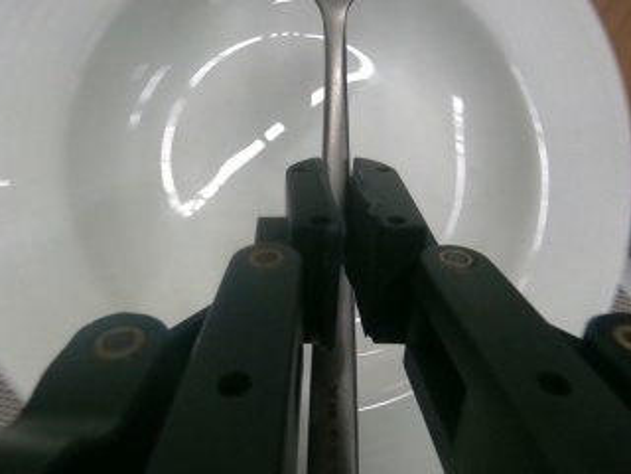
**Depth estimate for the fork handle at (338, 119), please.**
Depth: 0.105 m.

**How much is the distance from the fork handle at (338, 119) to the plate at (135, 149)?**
Straight line: 0.078 m.

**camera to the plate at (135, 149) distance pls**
Looks like 0.145 m.

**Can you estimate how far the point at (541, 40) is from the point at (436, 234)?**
0.076 m or so.

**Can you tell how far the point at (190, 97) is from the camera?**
It's roughly 0.151 m from the lens.

